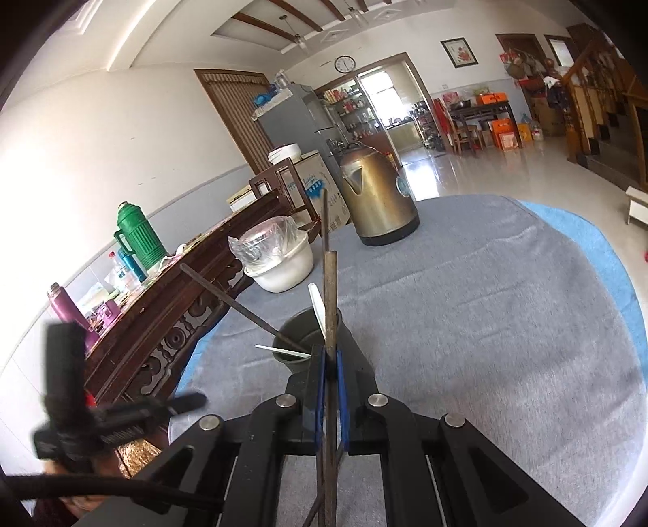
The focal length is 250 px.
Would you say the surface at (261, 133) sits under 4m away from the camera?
yes

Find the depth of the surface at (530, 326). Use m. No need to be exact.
0.2

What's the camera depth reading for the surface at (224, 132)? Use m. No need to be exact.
2.1

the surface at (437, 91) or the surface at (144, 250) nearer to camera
surface at (144, 250)

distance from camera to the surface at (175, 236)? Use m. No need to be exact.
1.5

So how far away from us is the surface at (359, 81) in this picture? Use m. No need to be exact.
3.3

